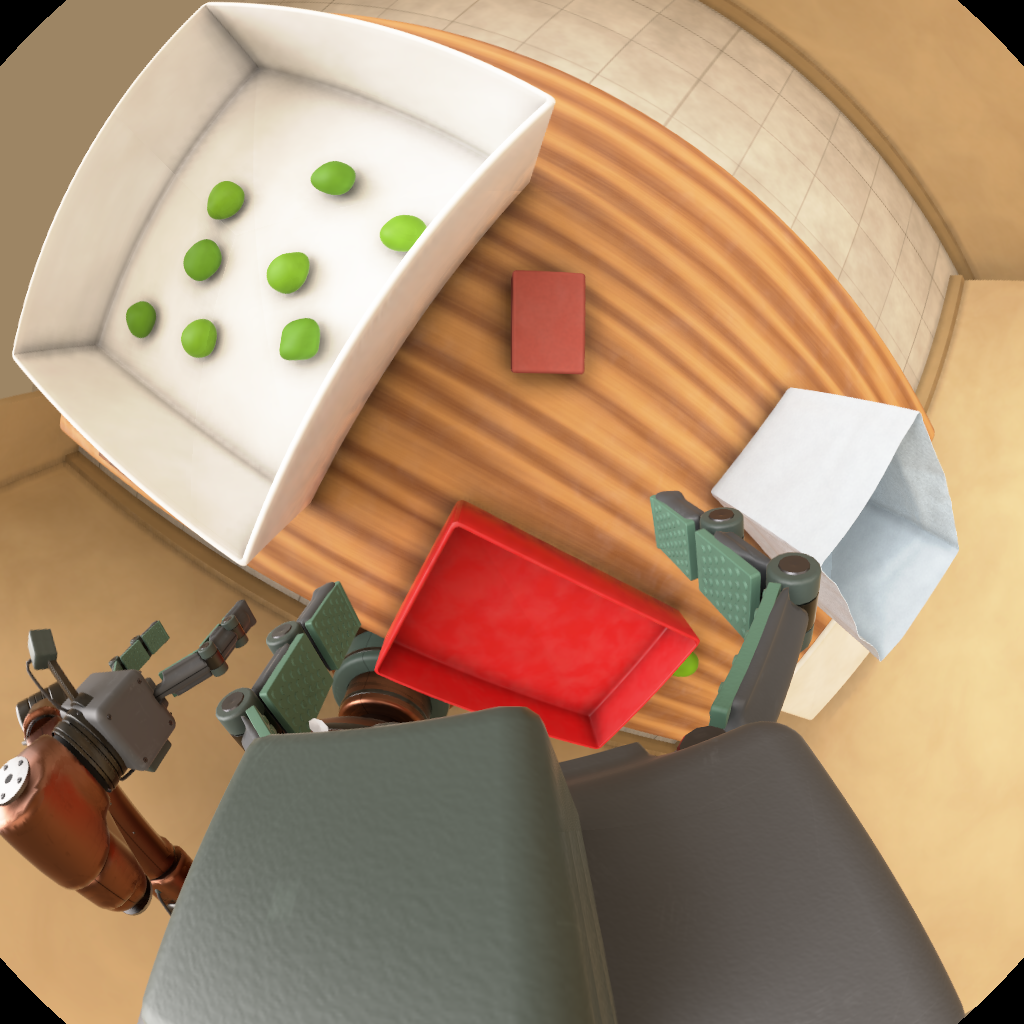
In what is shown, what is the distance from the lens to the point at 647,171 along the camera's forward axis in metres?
0.414

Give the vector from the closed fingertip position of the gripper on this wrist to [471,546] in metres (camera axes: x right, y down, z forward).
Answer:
(-0.052, 0.027, 0.412)

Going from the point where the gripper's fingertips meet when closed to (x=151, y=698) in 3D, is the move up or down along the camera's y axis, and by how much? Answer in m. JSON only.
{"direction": "down", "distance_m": 0.117}

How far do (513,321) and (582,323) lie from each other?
0.275ft

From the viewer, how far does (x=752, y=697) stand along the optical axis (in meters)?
0.065

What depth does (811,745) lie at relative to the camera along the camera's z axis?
3.810ft

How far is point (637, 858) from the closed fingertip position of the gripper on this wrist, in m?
0.143

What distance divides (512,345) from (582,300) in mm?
103

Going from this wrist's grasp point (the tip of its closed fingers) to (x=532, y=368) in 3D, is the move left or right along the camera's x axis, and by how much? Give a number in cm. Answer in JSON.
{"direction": "right", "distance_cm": 3.1}

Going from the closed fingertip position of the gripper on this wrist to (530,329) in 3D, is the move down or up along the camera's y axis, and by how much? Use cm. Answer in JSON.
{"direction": "up", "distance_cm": 24.1}

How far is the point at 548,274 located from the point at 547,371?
0.122 meters

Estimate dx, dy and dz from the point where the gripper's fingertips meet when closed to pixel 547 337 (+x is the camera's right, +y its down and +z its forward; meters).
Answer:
(0.049, -0.232, 0.289)

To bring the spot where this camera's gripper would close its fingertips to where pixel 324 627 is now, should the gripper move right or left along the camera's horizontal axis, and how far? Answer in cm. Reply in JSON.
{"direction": "left", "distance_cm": 6.8}

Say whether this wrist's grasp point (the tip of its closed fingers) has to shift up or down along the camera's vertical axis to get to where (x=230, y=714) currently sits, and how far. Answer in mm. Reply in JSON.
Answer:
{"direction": "down", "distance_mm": 37}

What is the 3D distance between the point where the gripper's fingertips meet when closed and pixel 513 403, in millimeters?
390

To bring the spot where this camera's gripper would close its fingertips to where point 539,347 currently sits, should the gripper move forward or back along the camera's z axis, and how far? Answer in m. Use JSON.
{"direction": "forward", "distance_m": 0.293}

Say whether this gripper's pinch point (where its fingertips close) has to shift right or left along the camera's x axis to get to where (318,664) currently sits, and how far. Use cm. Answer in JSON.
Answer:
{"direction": "left", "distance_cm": 6.5}

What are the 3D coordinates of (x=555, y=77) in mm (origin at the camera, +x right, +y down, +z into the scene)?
(64, -636, 352)

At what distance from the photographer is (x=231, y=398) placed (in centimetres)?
47.9

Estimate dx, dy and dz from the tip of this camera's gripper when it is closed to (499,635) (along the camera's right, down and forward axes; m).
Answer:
(-0.014, 0.176, 0.467)
